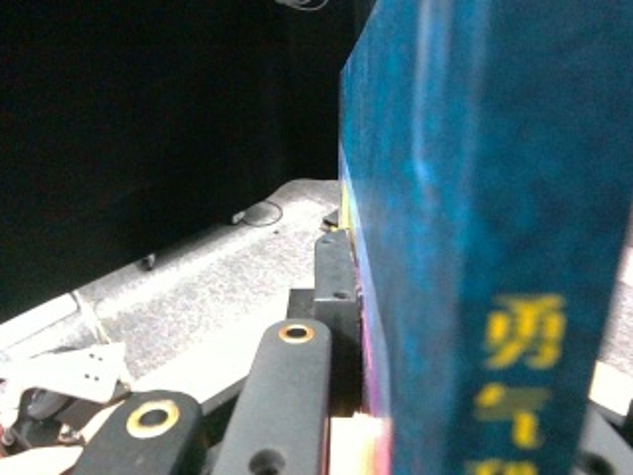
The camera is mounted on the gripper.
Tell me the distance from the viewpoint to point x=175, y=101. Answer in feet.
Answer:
4.2ft
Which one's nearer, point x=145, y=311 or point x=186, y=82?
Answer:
point x=186, y=82
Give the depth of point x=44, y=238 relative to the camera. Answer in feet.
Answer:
4.1ft
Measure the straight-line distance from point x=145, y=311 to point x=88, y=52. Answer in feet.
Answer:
2.7ft
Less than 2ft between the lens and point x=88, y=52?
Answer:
no
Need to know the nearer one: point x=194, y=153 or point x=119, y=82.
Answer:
point x=119, y=82
